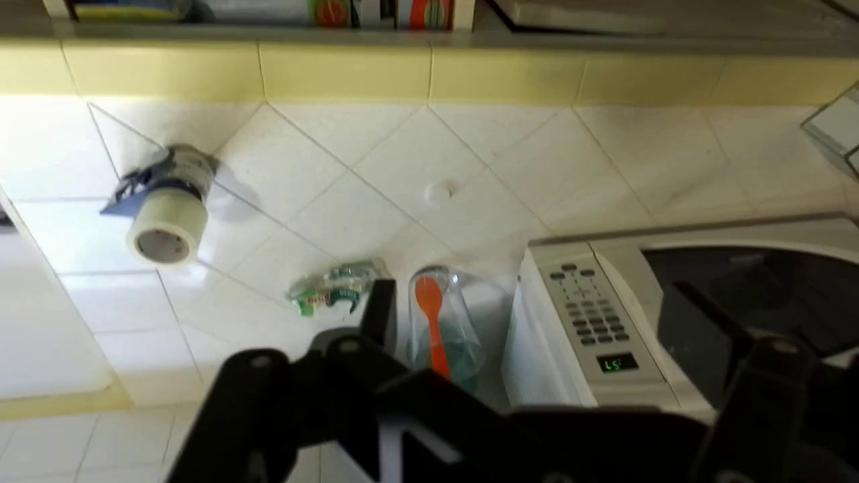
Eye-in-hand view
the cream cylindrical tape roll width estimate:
6cm
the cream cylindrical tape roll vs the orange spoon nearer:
the cream cylindrical tape roll
